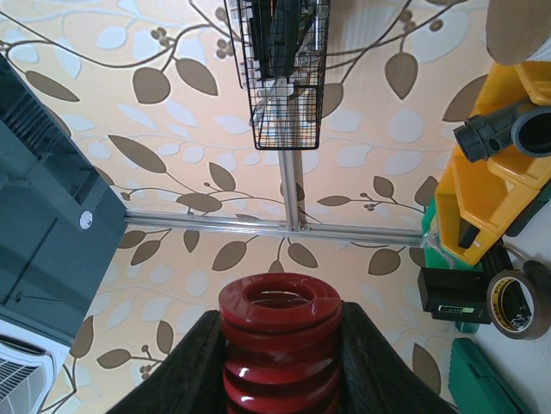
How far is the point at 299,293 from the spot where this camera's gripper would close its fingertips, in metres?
0.010

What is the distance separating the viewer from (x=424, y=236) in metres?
0.813

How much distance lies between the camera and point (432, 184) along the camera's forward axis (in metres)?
0.731

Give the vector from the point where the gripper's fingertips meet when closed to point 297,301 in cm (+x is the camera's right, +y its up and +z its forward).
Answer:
(0.6, 0.6, 0.1)

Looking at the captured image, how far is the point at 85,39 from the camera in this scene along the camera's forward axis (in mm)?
569

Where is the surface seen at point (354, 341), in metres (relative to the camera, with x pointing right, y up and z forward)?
(0.017, -0.028, 0.068)

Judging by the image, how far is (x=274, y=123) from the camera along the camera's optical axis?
1.824 ft

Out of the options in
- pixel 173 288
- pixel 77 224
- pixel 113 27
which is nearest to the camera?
pixel 113 27

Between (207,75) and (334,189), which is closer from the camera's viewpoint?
(207,75)

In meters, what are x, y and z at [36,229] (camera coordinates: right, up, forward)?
(-1.658, -0.169, 2.318)

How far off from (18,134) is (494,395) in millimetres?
2576

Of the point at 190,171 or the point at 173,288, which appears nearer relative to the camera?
the point at 190,171

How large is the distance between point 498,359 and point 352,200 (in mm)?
419

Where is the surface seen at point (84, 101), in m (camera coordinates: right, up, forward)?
(-0.391, 0.216, 0.687)

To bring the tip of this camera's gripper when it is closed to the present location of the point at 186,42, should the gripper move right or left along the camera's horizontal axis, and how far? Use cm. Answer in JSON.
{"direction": "left", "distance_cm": 14.3}

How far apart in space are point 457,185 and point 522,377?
0.319 metres

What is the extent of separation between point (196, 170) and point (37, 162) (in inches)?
77.93

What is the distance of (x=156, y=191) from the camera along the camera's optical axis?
92.3 centimetres

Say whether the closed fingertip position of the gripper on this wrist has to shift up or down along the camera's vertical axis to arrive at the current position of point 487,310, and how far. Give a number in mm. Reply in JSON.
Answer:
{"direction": "down", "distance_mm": 138}

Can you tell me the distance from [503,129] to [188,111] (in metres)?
0.533

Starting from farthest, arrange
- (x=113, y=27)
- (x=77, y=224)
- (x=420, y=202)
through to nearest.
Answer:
(x=77, y=224)
(x=420, y=202)
(x=113, y=27)

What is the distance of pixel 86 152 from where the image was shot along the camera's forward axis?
2.711 feet

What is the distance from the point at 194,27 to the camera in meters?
0.523

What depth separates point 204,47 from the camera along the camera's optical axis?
21.63 inches

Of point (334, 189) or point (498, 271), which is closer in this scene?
point (498, 271)

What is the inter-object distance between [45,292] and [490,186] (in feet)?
9.268

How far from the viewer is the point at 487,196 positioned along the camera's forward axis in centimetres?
57.2
